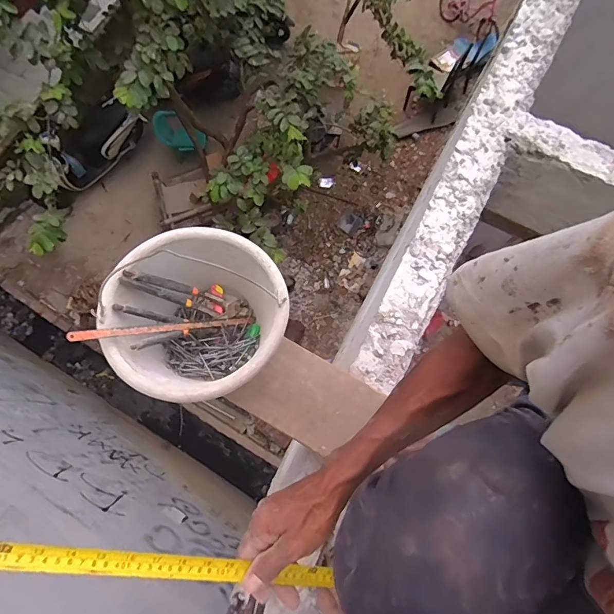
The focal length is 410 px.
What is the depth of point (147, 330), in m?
0.625
